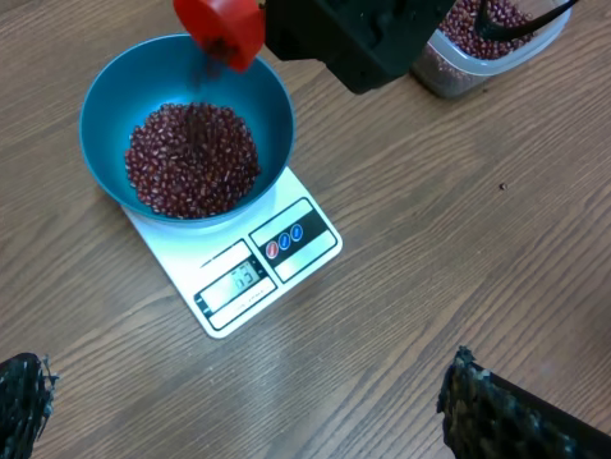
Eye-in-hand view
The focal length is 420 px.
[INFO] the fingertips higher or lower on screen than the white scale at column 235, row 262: Lower.
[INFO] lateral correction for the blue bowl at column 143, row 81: Left.
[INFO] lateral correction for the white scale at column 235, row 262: Left.
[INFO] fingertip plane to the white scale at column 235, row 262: 254 millimetres.
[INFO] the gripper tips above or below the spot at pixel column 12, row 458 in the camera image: Above.
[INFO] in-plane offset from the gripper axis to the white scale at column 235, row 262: Left: 12 millimetres and down: 118 millimetres.
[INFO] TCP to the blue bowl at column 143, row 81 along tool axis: 316 millimetres.
